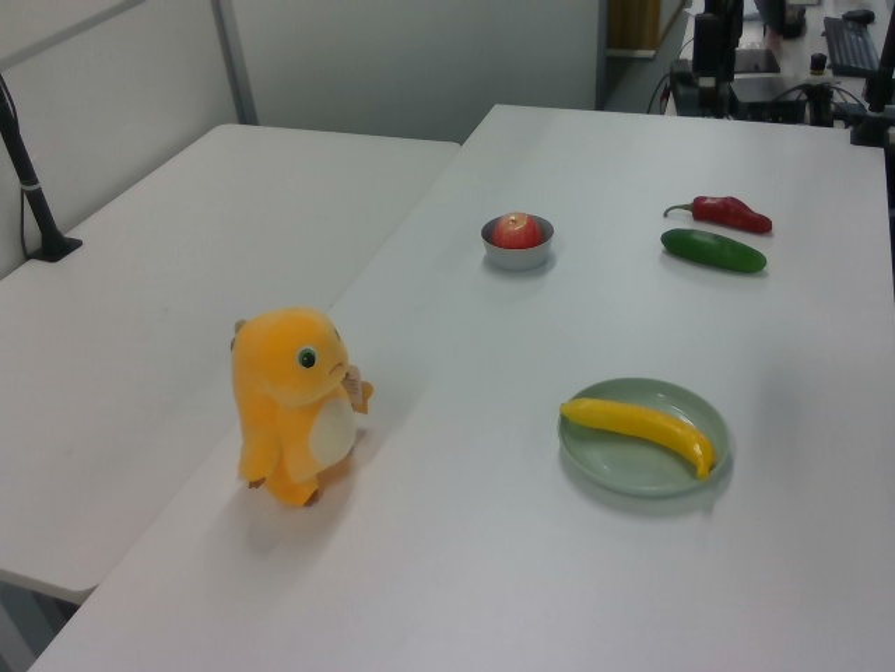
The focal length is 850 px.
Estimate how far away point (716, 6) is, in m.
0.900
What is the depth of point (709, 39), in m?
0.889
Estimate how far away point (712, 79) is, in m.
0.923
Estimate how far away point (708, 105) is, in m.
0.947
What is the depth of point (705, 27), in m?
0.886
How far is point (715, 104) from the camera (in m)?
0.943
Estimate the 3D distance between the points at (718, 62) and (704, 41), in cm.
3.5
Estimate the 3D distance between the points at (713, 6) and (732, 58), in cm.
11.2
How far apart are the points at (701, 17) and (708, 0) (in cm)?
3.0
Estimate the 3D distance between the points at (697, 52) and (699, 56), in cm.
2.7
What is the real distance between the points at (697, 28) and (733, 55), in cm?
12.8
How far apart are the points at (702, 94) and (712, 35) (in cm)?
6.9
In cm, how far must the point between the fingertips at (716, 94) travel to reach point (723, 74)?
4.4
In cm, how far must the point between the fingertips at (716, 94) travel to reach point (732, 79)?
4.4
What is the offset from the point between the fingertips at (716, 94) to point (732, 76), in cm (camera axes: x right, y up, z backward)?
2.6, 2.8, -2.3
